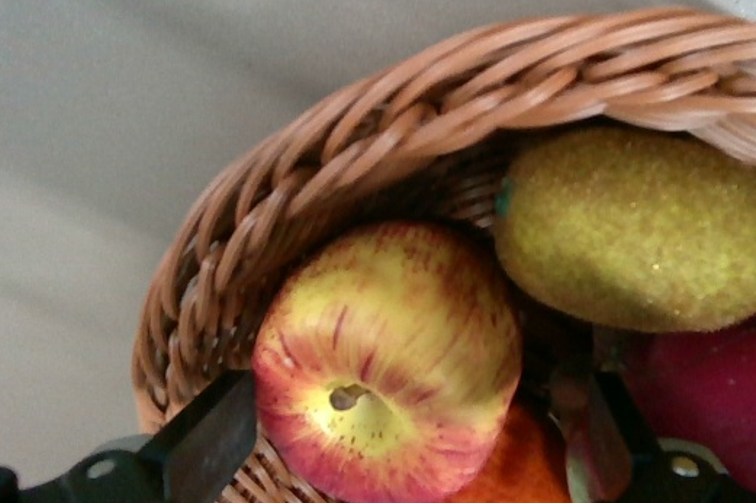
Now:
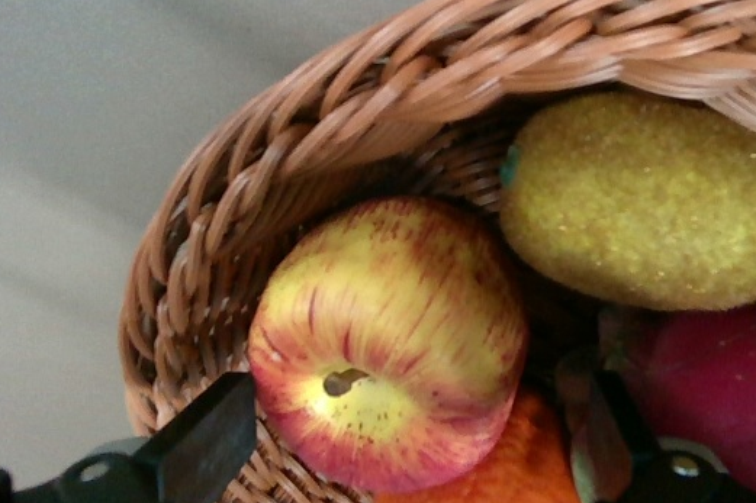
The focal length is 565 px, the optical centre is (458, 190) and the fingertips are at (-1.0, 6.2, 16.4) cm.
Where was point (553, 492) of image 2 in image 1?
[528, 500]
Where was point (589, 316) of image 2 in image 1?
[584, 331]
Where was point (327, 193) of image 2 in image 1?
[329, 223]
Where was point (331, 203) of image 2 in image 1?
[332, 231]
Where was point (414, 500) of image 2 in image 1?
out of view
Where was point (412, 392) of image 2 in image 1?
[416, 420]
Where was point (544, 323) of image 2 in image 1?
[541, 342]
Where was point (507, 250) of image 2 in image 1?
[503, 277]
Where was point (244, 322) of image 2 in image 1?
[250, 345]
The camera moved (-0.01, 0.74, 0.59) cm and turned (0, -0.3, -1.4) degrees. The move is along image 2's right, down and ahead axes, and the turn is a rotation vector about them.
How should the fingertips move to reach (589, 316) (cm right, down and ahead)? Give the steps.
Same point in image 1: (584, 331)
Lens distortion: small
With the camera's turn undone = (584, 331) rotated by (0, 0.3, 1.4) degrees = (584, 334)
Disparity in y = 334 - 316 = 18 px
Pixels from centre = 334 - 190 = 144 px
Depth = (focal length * move down - pixels from centre * move ahead) / disparity = (565 * 0.74 - 144 * 0.59) / 18 = (418.1 - 84.96) / 18 = 333.14 / 18 = 18.5 cm
Right of the camera = (x - centre x) * depth / focal length = (589 - 458) * 18.5 / 565 = 4.3 cm
Down from the camera = (y - centre y) * depth / focal length = (316 - 190) * 18.5 / 565 = 4.1 cm
From the fingertips = (right, down, depth) - fingertips = (4.3, 4.1, 18.5) - (-1.0, 6.2, 16.4) = (5.3, -2.1, 2.1) cm
Would the fingertips close on that exact spot? no
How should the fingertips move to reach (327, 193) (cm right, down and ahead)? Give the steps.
Same point in image 1: (329, 223)
Lens distortion: small
With the camera's turn undone = (329, 223) rotated by (0, 0.3, 1.4) degrees = (331, 220)
Disparity in y = 220 - 193 = 27 px
Pixels from centre = 220 - 190 = 30 px
Depth = (focal length * move down - pixels from centre * move ahead) / disparity = (565 * 0.74 - 30 * 0.59) / 27 = (418.1 - 17.7) / 27 = 400.4 / 27 = 14.8 cm
Right of the camera = (x - centre x) * depth / focal length = (327 - 458) * 14.8 / 565 = -3.4 cm
Down from the camera = (y - centre y) * depth / focal length = (193 - 190) * 14.8 / 565 = 0.1 cm
From the fingertips = (right, down, depth) - fingertips = (-3.4, 0.1, 14.8) - (-1.0, 6.2, 16.4) = (-2.4, -6.1, -1.6) cm
Would the fingertips close on that exact spot? no
